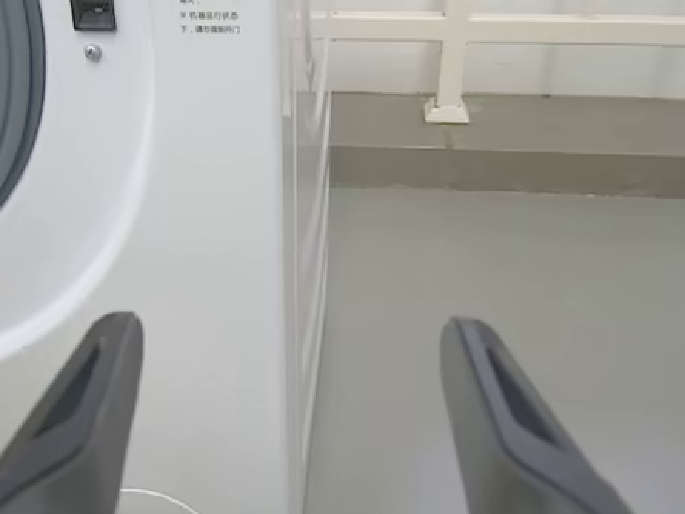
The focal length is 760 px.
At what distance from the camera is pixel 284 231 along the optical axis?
41.6 centimetres

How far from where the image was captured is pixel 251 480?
0.51 meters

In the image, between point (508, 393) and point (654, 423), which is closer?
point (508, 393)

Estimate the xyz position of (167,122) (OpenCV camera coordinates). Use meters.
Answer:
(-0.090, -0.069, 0.381)

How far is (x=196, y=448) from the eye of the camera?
0.50 metres

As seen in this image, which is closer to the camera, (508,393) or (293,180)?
(508,393)

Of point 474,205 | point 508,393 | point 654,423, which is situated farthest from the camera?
point 474,205

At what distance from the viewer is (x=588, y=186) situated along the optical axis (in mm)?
1234

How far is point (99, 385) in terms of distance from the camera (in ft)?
0.28

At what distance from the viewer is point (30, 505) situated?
0.07 meters

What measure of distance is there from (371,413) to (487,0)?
2.634 feet

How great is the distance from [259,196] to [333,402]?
44.9 centimetres

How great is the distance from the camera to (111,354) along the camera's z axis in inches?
3.57

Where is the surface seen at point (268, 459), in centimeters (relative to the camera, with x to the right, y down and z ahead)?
(-5.0, 13.5, 50.1)

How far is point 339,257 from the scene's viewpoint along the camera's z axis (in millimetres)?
1059

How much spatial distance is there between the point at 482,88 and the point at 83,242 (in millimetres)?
1115

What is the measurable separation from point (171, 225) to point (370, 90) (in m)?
1.03

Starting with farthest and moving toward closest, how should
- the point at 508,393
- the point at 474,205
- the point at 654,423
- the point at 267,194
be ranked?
the point at 474,205
the point at 654,423
the point at 267,194
the point at 508,393

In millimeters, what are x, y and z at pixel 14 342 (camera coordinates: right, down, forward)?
(-210, 54, 465)

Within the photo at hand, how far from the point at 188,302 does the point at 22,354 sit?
120mm

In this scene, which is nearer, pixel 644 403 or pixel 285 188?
pixel 285 188

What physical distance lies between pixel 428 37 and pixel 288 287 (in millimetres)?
941

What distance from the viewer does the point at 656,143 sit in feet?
4.05
